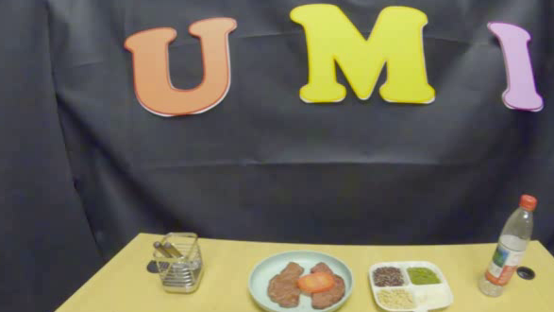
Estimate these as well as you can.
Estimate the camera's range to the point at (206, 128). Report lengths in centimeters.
It's roughly 81.6 cm from the lens.
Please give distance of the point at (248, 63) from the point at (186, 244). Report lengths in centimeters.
It comes to 54.6 cm.
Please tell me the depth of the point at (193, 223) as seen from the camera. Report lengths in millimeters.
Its depth is about 854 mm.
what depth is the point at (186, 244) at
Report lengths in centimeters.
Maybe 58.0 cm.
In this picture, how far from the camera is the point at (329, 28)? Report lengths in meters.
I'd say 0.743 m.
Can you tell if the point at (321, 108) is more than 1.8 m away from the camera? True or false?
False
